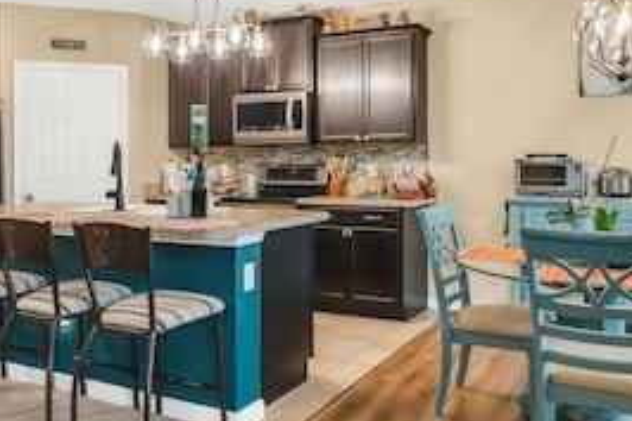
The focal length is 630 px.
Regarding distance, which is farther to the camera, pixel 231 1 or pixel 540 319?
pixel 231 1

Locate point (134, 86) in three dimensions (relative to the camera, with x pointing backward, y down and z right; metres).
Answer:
(-6.02, -1.20, -1.72)

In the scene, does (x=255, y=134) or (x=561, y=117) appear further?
(x=255, y=134)

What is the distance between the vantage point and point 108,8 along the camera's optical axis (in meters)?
5.76

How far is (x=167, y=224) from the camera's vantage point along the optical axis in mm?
2921

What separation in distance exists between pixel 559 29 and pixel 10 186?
4.82 metres

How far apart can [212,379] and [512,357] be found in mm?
1956

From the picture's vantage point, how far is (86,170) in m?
5.92

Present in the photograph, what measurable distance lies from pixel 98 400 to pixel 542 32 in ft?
13.2

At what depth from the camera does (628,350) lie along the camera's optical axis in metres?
2.31

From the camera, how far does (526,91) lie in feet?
16.1

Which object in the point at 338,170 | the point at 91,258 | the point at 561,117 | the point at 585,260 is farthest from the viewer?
the point at 338,170

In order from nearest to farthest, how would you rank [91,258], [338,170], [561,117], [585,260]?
[585,260] → [91,258] → [561,117] → [338,170]

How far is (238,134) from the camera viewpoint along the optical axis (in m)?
5.85

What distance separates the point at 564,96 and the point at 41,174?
4.55 m

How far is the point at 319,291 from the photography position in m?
5.22

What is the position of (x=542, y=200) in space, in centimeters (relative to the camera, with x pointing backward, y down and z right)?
(-433, -8, 158)

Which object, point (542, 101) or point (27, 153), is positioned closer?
point (542, 101)

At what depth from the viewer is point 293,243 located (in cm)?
340

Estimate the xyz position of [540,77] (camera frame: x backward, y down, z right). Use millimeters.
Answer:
(-4841, -1062, 1774)

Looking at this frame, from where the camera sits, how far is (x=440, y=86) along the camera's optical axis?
5.27 m

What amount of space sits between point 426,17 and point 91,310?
373 centimetres

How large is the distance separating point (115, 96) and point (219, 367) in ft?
12.5
